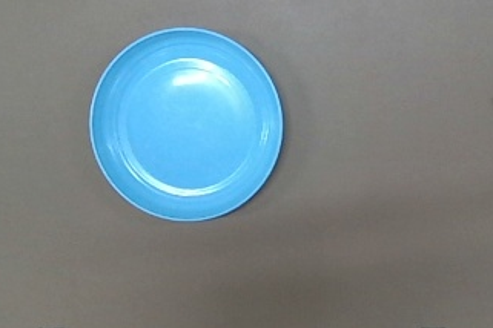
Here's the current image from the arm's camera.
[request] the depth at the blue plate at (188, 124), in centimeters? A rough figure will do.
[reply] roughly 62 centimeters
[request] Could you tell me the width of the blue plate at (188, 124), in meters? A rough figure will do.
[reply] roughly 0.20 meters
